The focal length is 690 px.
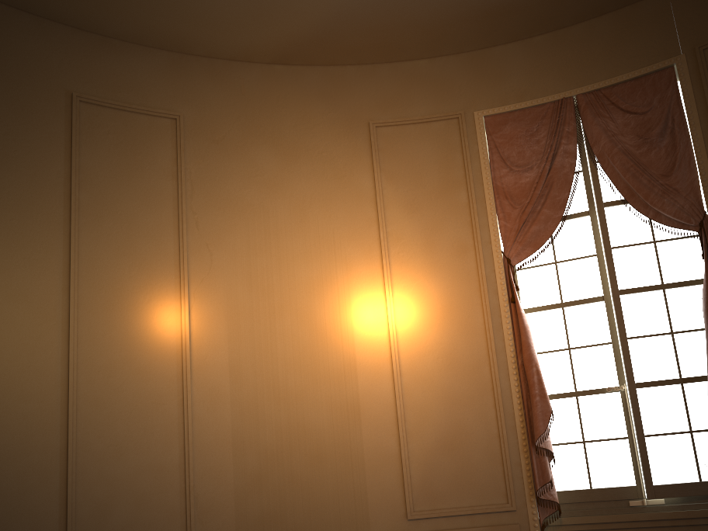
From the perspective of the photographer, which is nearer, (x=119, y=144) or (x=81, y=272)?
(x=81, y=272)

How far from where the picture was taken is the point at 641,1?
15.7 ft

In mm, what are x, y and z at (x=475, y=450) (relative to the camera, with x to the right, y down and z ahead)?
(797, 1214, 4436)

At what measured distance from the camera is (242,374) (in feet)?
14.5

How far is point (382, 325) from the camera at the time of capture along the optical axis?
4.70 m

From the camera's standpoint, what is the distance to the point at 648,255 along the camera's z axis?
4.55 metres

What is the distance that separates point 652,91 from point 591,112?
402mm

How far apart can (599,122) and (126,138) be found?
10.5 feet

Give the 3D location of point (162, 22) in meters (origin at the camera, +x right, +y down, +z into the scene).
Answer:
(-1.25, -1.59, 4.65)

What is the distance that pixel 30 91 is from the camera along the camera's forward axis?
432 centimetres

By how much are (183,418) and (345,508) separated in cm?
117

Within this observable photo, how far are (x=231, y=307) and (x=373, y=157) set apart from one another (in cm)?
150

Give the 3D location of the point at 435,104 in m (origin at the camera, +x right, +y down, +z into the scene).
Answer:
(0.60, -1.19, 5.15)

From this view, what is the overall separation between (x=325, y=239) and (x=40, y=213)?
180 centimetres

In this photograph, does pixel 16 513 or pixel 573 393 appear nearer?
pixel 16 513

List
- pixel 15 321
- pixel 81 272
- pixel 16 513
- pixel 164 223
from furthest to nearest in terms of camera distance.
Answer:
pixel 164 223 → pixel 81 272 → pixel 15 321 → pixel 16 513

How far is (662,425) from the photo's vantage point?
4.25m

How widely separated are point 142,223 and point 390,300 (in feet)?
5.61

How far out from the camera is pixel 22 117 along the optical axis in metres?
4.24

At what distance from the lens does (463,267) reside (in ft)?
15.7

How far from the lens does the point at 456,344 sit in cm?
464

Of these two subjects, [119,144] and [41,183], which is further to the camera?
[119,144]

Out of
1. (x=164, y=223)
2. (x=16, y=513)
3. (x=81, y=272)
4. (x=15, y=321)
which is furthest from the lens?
(x=164, y=223)
